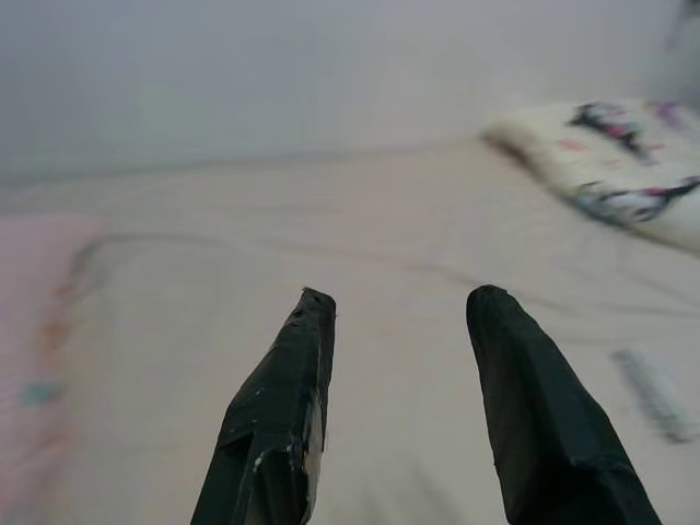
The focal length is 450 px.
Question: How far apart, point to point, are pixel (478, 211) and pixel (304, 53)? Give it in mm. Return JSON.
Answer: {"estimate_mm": 469}

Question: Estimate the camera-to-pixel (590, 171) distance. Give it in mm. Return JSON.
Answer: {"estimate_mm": 919}

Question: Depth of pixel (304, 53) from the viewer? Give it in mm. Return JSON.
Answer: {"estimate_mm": 882}

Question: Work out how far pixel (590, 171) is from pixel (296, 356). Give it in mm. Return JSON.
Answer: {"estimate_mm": 1002}

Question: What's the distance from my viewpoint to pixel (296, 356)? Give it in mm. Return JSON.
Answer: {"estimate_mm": 76}

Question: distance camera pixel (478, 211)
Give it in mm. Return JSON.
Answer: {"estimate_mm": 893}

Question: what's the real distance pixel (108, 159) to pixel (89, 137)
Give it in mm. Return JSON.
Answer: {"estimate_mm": 52}

